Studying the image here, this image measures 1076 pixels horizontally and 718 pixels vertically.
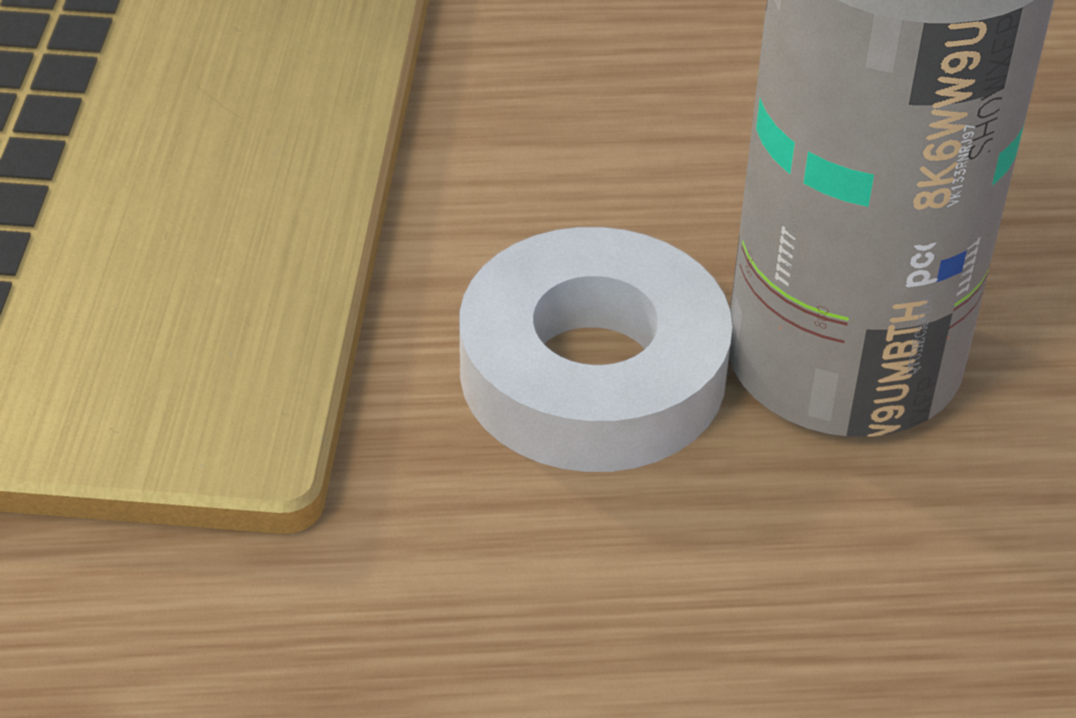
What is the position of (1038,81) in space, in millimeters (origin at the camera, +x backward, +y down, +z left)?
(-622, -84, -152)

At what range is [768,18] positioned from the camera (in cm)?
45.4

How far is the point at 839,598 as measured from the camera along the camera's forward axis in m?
0.49

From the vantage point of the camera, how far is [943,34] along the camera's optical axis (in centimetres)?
42.3

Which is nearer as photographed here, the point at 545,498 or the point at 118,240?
the point at 545,498

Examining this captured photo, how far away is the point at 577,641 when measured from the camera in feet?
1.56

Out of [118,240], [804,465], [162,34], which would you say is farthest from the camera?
[162,34]

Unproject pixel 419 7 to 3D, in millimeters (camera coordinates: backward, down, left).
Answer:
(-625, -107, 36)

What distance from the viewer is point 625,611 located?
482mm

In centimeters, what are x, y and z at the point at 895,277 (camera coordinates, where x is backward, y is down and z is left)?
(-47.4, -1.9, -8.3)

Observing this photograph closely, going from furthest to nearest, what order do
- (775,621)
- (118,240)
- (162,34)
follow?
1. (162,34)
2. (118,240)
3. (775,621)

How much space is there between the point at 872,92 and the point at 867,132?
0.01 meters

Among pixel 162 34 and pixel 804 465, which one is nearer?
pixel 804 465

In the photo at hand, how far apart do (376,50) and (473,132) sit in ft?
0.13

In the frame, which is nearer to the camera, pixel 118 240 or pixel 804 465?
pixel 804 465

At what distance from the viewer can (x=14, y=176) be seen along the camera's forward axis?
566 mm

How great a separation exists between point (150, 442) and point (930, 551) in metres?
0.19

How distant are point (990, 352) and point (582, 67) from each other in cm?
15.9

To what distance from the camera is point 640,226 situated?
0.57m

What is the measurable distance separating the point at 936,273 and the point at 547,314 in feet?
0.35

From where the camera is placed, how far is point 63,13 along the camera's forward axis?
61.8 centimetres

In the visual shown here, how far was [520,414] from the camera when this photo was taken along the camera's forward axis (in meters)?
0.51

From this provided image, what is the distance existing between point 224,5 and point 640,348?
0.589ft
